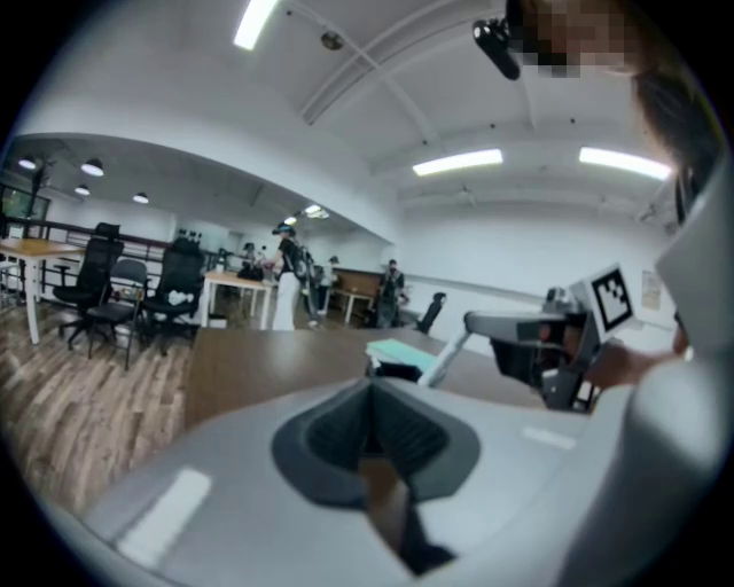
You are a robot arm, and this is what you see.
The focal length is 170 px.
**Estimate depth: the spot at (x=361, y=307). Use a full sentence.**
The camera sees the spot at (x=361, y=307) at a depth of 4.43 metres.

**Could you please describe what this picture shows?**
This is a wide fisheye view past a gripper with dark jaws, showing a brown table in a white-walled room with desks, black chairs and a few people in the background.

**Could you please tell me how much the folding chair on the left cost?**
Sorry, the photo can't show that.

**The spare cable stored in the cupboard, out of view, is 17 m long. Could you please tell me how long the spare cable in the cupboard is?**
The spare cable is 17 m long.

